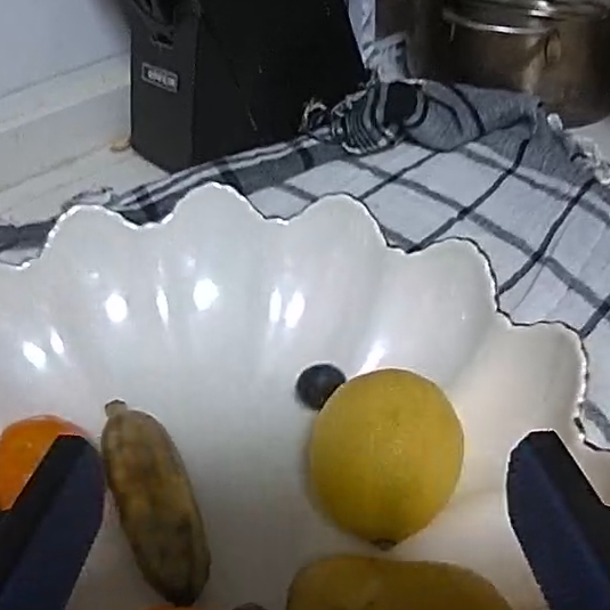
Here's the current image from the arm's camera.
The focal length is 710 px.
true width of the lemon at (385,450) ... 0.053 meters
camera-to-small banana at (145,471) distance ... 0.240 meters
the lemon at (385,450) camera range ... 0.221 meters
